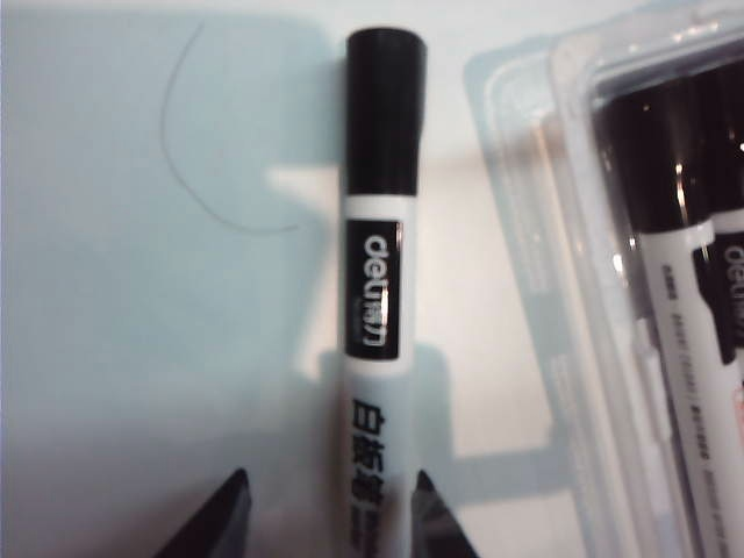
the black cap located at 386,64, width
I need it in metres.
0.015 metres

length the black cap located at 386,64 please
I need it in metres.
0.030 metres

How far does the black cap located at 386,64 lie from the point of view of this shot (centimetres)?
9.8 centimetres

